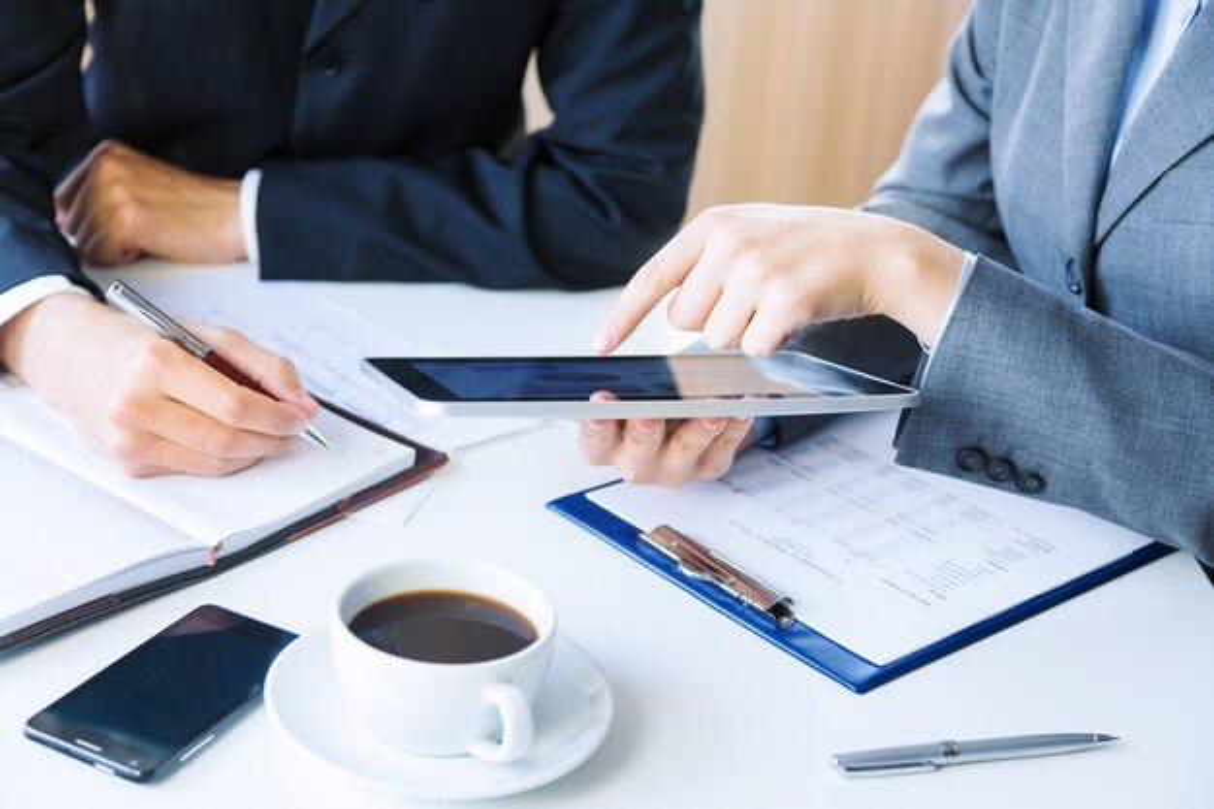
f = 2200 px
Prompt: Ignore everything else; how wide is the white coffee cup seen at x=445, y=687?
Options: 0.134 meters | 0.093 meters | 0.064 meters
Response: 0.093 meters

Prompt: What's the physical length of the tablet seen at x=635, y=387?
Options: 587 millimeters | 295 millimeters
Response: 295 millimeters

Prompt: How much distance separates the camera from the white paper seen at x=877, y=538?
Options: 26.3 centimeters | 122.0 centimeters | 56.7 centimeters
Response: 122.0 centimeters

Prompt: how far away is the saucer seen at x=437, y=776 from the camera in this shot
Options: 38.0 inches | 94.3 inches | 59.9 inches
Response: 38.0 inches

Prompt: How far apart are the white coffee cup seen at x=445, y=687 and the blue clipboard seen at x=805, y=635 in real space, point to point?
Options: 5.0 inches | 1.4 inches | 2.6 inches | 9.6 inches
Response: 9.6 inches

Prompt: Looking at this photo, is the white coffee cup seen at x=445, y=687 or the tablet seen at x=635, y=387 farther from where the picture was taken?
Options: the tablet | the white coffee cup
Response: the tablet

